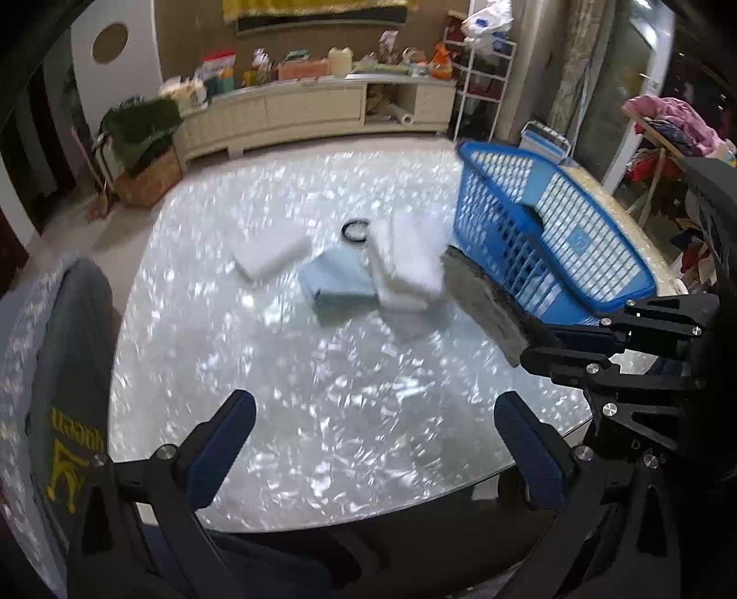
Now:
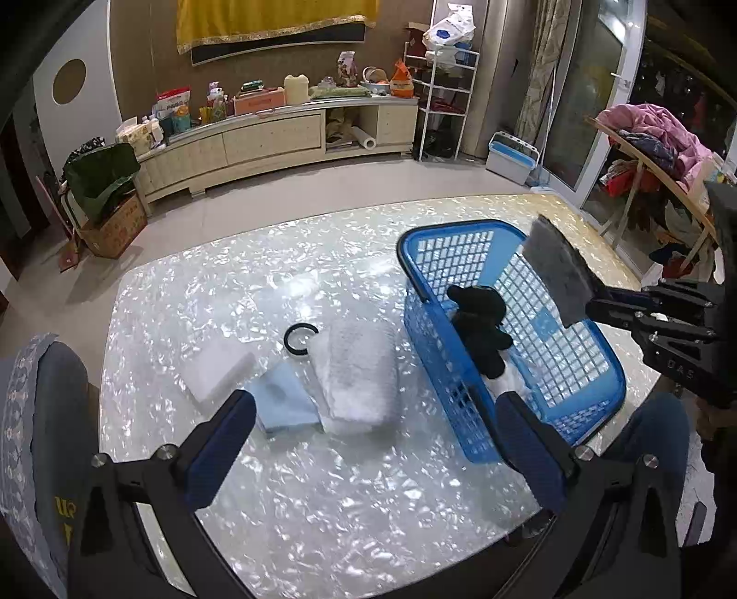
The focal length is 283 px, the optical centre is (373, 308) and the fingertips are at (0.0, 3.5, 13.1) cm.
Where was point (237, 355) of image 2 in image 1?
[294, 236]
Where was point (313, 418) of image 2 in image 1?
[370, 291]
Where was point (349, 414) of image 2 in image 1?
[411, 278]
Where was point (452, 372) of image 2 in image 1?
[513, 229]
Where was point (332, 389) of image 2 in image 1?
[393, 259]
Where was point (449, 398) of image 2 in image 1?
[506, 265]
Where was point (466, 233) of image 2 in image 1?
[511, 155]
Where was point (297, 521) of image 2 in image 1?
[340, 401]
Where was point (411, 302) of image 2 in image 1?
[467, 195]
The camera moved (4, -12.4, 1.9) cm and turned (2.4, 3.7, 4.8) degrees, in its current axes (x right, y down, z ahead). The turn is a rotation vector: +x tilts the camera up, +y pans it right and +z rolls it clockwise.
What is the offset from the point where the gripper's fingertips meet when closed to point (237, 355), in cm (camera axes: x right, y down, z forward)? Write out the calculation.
In image 1: (294, 236)
Lens distortion: too large to triangulate
Depth by eye ≈ 31.8 cm
Right of the camera ≈ -16.7 cm
Down from the camera ≈ 5.7 cm
From the fingertips = (right, down, depth) − fingertips = (-16.7, 5.7, 31.8) − (0.0, 3.5, 13.1) = (-16.7, 2.2, 18.7) cm
Would closing now pinch that exact spot? no
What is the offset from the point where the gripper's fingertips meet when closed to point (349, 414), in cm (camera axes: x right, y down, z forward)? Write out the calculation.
In image 1: (411, 278)
Lens distortion: small
With the camera's turn undone = (411, 278) rotated by (-2.4, -3.7, -4.8) degrees = (390, 288)
Disparity in y = 288 − 414 = -126 px
Pixels from centre = 288 − 308 = -20 px
Depth = (focal length × move down − pixels from centre × move ahead) ÷ disparity = (283 × (-12.4) − (-20) × 1.9) ÷ (-126) = (-3509.2 − (-38)) ÷ (-126) = -3471.2 ÷ (-126) = 27.5 cm
Right of the camera ≈ -2.4 cm
Down from the camera ≈ 10.8 cm
From the fingertips = (right, down, depth) − fingertips = (-2.4, 10.8, 27.5) − (0.0, 3.5, 13.1) = (-2.4, 7.3, 14.4) cm
Would closing now pinch that exact spot? no
